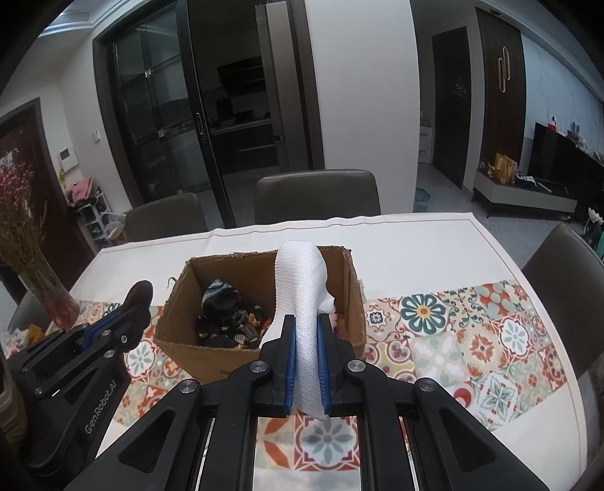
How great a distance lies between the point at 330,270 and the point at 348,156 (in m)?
1.176

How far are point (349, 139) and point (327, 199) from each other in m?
0.787

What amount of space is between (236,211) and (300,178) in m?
1.856

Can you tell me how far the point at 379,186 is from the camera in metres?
1.403

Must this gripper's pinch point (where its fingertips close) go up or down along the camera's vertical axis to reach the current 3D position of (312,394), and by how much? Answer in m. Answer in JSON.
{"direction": "down", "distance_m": 0.031}

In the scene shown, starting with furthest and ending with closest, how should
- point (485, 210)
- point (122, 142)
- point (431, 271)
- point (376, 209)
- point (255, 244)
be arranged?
1. point (485, 210)
2. point (122, 142)
3. point (376, 209)
4. point (255, 244)
5. point (431, 271)

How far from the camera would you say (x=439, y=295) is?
40.4 cm

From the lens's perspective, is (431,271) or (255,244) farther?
(255,244)

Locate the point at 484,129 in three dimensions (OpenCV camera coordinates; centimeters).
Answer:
(185.7, -136.2, 158.9)

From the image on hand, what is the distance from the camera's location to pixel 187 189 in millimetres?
1603

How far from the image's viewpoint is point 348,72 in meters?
0.945

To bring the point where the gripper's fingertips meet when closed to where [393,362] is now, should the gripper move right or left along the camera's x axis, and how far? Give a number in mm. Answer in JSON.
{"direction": "right", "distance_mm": 137}

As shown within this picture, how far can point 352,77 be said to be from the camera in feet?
3.165

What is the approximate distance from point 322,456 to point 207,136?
1677mm

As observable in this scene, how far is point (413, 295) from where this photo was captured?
1.361 ft

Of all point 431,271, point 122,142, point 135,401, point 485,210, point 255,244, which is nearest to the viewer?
point 135,401

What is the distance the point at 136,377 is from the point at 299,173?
0.684 metres

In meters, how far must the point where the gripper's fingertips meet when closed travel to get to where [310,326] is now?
0.014

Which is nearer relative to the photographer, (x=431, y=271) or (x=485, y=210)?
(x=431, y=271)

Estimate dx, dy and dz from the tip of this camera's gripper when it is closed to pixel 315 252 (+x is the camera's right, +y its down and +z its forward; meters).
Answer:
(0.005, -0.041, 0.013)

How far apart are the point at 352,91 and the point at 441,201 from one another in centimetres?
168.4

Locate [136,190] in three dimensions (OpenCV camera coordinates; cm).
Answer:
(-141.5, -58.7, 150.3)

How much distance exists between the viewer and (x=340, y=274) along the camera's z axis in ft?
1.102

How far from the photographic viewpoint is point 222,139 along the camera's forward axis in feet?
9.950

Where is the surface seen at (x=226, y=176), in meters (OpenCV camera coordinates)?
(-1.253, -1.327, 3.374)

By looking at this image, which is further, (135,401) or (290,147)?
(290,147)

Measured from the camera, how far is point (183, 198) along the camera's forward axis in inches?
26.96
